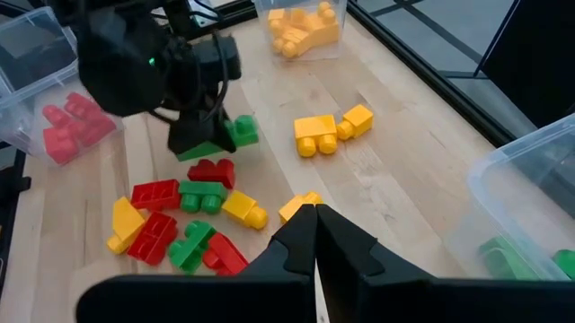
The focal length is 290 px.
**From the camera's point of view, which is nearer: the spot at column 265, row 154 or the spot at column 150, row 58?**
the spot at column 150, row 58

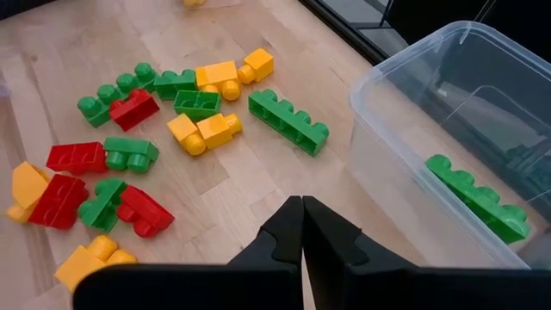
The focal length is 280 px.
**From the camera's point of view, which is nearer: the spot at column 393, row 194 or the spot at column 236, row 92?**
the spot at column 393, row 194

